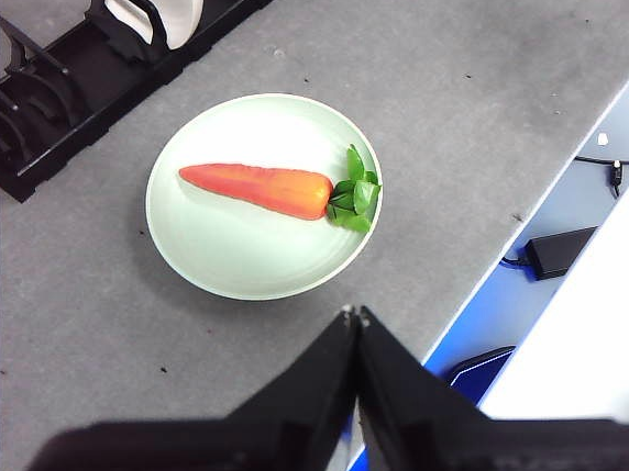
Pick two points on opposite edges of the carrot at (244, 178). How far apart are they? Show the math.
Actual size ≈ 13.0 cm
Opposite edges: (190, 165), (328, 200)
Size in pixels = sqrt((328 - 190)^2 + (200 - 165)^2) = 142 px
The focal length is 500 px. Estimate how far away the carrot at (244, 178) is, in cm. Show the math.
Depth = focal length * actual size / size in pixels = 500 * 13.0 / 142 = 45.8 cm
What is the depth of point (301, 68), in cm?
51.6
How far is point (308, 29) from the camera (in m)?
0.539
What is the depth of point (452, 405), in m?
0.082
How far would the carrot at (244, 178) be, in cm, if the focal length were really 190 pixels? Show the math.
Depth = focal length * actual size / size in pixels = 190 * 13.0 / 142 = 17.4 cm
